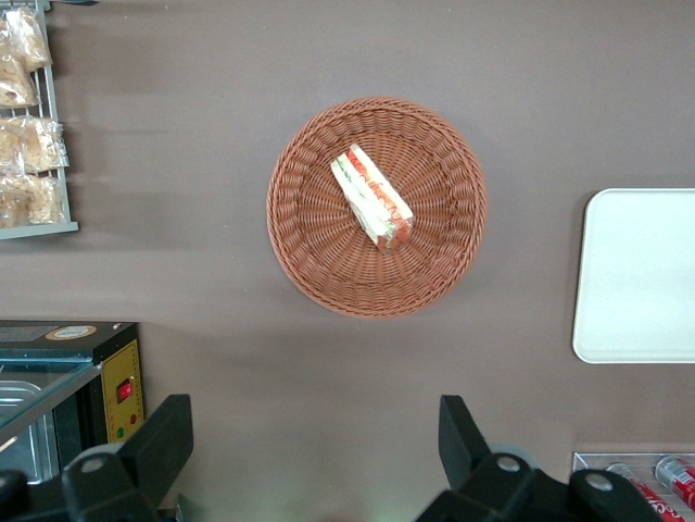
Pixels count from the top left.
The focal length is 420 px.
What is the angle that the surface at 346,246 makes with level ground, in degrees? 2
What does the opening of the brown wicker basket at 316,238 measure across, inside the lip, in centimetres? 27.4
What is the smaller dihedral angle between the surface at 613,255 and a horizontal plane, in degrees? 0
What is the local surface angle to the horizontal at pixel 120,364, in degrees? 88
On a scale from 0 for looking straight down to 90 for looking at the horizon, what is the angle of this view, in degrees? 9
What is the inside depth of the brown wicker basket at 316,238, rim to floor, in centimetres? 4.6
